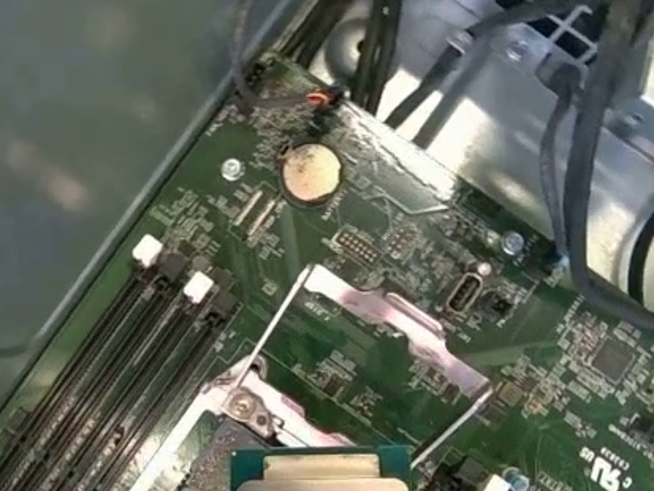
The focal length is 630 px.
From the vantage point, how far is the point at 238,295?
21.7cm

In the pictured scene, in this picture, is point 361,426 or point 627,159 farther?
point 627,159

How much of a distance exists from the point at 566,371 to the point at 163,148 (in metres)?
0.156

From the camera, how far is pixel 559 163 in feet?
0.791

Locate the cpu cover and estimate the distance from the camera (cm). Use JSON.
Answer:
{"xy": [422, 339], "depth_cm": 21.8}

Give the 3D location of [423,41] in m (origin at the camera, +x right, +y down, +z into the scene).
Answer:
(0.037, -0.078, 0.251)

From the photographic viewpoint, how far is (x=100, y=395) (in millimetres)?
207

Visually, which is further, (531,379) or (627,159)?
(627,159)

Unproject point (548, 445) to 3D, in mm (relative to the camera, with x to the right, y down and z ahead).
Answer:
(76, 69, 215)

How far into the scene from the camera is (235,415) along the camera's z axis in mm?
204

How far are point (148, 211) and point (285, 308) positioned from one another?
0.059 m

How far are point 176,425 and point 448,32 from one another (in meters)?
0.179

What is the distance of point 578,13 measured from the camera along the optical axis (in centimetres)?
21.9

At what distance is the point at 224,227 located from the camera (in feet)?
0.721

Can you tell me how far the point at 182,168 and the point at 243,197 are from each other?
24mm

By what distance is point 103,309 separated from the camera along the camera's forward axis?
0.699 feet

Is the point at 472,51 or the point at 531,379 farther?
the point at 472,51

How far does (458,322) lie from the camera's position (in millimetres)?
219
